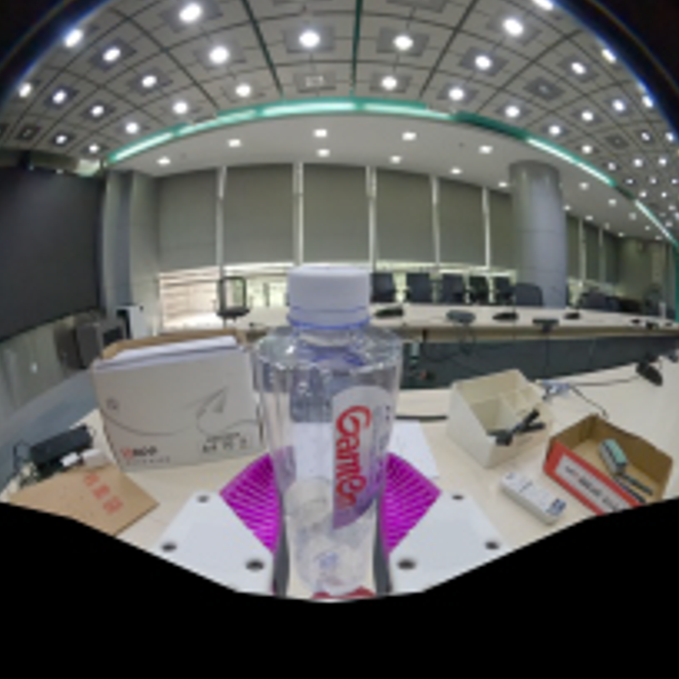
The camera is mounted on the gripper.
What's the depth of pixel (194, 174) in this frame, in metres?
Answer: about 4.135 metres
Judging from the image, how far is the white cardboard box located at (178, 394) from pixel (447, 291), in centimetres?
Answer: about 545.2 centimetres
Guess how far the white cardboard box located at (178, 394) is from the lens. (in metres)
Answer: about 0.438 metres
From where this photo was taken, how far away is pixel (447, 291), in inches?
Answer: about 206.8 inches
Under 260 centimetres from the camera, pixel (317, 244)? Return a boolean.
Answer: false
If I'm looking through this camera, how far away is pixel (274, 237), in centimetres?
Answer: about 473.6 centimetres
